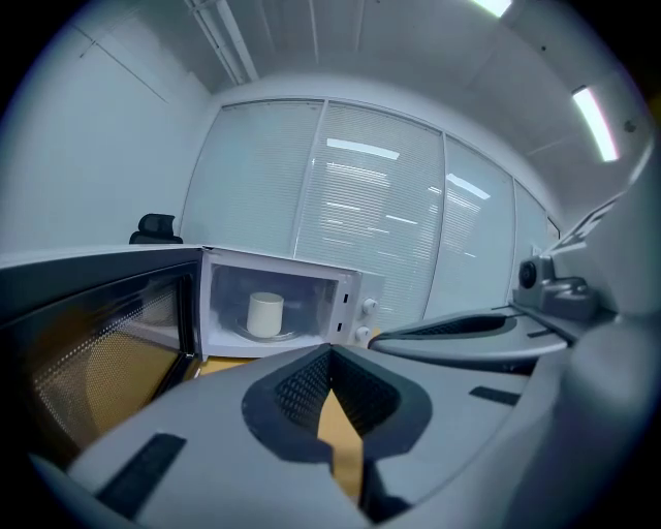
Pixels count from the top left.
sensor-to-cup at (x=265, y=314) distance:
345 millimeters.
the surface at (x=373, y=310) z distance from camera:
388 millimeters.
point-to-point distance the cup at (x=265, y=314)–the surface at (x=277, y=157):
1277 millimeters.
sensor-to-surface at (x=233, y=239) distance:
1137 millimeters.
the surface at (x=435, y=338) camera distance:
85 millimeters.
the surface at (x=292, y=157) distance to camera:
1085 millimeters.
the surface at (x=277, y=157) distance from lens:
1088 millimeters.
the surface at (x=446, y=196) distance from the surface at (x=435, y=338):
1519 millimeters.
